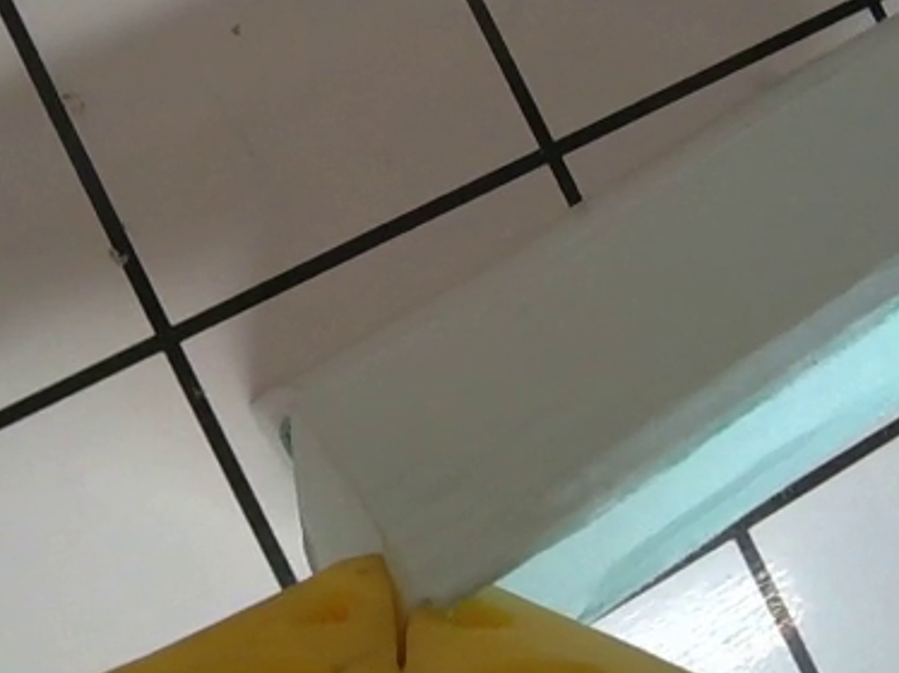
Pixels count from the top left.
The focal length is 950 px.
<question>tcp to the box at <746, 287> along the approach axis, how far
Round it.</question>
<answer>Estimated 3 centimetres.</answer>
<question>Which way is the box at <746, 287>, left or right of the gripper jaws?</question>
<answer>Right, as far as I can tell.</answer>
